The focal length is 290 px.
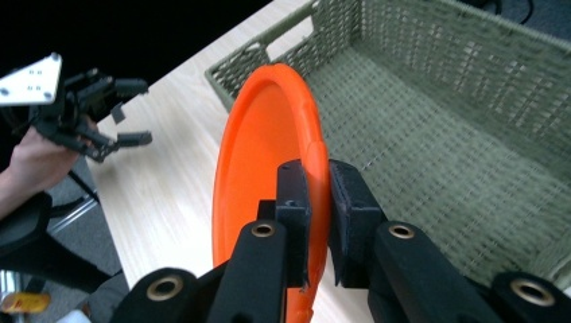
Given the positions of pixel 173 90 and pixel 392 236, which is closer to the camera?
pixel 392 236

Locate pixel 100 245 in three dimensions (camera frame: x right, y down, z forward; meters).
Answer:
(-0.805, 0.364, 1.270)

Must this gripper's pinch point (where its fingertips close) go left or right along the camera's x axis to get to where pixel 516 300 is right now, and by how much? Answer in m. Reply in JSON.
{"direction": "right", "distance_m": 0.033}

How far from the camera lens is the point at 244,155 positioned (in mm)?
219

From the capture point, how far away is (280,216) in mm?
77

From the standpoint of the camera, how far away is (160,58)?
0.786 meters

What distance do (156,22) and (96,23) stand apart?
0.432 feet

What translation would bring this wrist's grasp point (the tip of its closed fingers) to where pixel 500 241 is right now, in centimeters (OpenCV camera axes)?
(21.4, 7.4, 18.8)

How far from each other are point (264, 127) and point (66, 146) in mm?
296

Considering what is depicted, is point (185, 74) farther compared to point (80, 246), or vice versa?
point (80, 246)

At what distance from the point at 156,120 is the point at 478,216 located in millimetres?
512

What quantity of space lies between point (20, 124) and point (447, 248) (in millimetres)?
489

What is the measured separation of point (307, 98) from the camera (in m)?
0.114

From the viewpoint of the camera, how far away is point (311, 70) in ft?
1.544

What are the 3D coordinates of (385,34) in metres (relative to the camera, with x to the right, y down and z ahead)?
(0.150, -0.190, 0.431)

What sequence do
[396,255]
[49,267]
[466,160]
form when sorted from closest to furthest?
[396,255] → [466,160] → [49,267]

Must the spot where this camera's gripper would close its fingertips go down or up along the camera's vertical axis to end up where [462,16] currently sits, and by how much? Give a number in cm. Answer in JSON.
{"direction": "up", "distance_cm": 16.8}

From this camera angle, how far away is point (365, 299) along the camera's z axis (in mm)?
310

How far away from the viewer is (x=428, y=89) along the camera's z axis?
0.406 m

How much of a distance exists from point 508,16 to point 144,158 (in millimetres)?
1782

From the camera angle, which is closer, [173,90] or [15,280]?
[173,90]

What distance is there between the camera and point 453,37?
1.122ft

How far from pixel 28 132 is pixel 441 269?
1.490ft

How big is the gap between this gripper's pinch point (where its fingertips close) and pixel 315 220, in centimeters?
2.5

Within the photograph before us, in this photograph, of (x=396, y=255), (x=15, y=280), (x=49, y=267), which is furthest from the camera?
(x=15, y=280)

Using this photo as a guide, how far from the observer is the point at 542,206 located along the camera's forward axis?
30.5cm

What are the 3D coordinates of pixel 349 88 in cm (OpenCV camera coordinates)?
(9.9, -11.3, 44.3)
